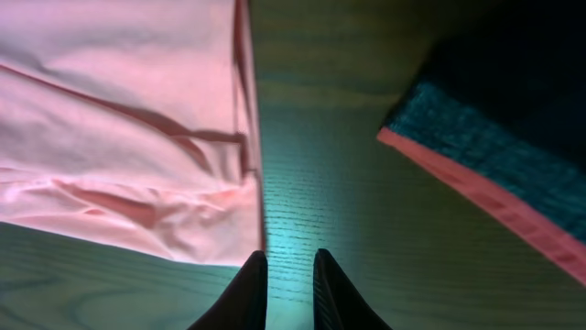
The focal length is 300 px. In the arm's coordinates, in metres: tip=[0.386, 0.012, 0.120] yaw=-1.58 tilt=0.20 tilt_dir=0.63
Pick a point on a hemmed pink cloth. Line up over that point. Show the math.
Hemmed pink cloth: pixel (524, 220)
Spot straight below the gripper: (313, 163)
Error right in the picture ~ 0.148 m
Error up in the picture ~ -0.032 m
Picture right, in the arm's axes = (cos(yaw), sin(yaw)) = (cos(-1.58), sin(-1.58)) = (-0.009, -1.000)
Picture up, in the arm's axes = (-sin(yaw), cos(yaw)) = (1.000, -0.009)
Move = error right * picture right + error up * picture up = 0.148 * (-0.009, -1.000) + (-0.032) * (1.000, -0.009) = (-0.033, -0.148) m
Target = tip + move = (0.386, 0.012) + (-0.033, -0.148) = (0.353, -0.136) m
Distance to move = sqrt((-0.033)**2 + (-0.148)**2) = 0.152 m
Lined up to begin with (within 0.02 m)? 0.152 >= 0.02, so no
